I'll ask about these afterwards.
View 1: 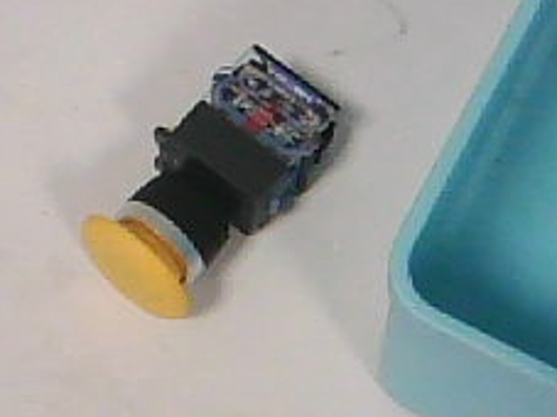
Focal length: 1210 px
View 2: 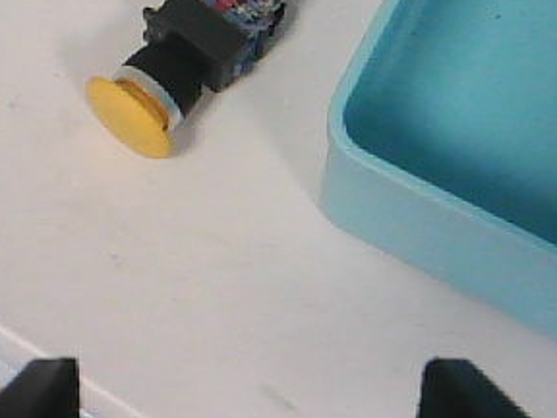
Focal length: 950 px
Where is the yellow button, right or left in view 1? left
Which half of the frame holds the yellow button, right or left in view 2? left
